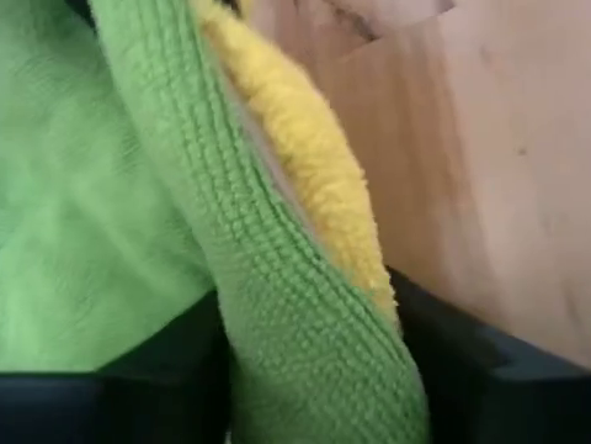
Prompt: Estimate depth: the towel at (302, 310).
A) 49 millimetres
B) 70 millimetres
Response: B) 70 millimetres

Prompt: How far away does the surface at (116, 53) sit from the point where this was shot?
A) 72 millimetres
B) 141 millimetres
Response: A) 72 millimetres

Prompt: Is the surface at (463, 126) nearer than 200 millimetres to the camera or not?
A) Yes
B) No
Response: A) Yes

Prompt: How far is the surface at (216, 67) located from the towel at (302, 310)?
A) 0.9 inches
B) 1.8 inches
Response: B) 1.8 inches

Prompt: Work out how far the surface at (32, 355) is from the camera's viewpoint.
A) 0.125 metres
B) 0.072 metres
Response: A) 0.125 metres

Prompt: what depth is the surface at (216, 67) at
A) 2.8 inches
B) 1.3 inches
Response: A) 2.8 inches

